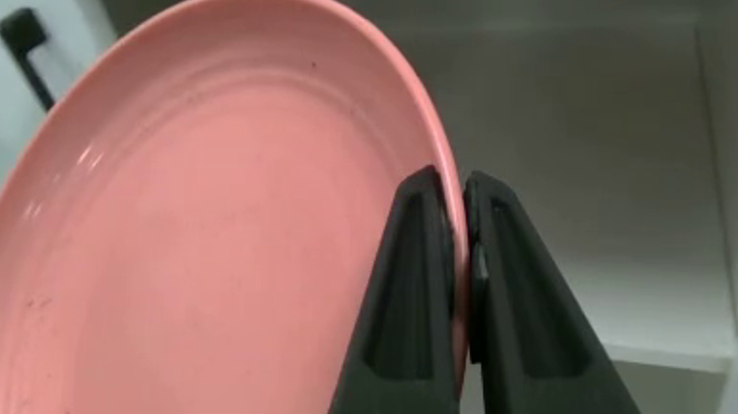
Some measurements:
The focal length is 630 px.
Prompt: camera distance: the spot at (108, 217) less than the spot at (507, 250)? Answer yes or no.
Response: no

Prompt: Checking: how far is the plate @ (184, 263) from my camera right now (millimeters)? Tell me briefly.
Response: Around 172 mm.

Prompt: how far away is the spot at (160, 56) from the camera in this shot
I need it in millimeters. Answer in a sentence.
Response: It's 175 mm away.

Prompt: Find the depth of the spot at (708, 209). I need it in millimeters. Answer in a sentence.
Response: The camera is 497 mm from the spot at (708, 209).

